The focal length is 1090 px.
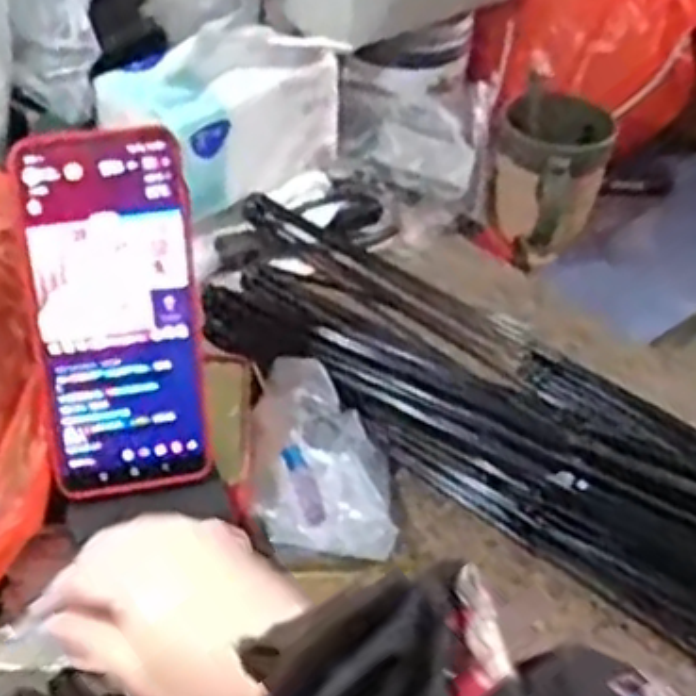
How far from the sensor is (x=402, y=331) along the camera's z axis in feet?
2.342

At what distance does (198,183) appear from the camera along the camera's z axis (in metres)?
0.747

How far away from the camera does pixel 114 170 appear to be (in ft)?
1.626

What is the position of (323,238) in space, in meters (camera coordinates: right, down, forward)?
(-0.019, -0.072, 0.768)

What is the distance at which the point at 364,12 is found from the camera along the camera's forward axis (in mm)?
815

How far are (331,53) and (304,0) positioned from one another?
0.229ft

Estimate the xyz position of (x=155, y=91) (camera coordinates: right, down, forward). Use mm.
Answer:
(-127, -164, 732)

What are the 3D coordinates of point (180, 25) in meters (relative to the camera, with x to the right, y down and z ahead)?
(-0.121, -0.223, 0.801)

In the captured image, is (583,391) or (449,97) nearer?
(583,391)

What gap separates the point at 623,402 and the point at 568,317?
0.108 meters

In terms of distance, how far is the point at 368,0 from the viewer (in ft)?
2.677

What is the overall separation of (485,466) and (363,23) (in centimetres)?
36.4

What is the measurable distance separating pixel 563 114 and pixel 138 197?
440 millimetres

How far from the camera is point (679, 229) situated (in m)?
0.976

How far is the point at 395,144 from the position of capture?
0.824 m

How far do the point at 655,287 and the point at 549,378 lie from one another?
0.295 m

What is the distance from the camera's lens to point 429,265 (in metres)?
0.817

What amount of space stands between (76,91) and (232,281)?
16.5 cm

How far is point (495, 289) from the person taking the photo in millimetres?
801
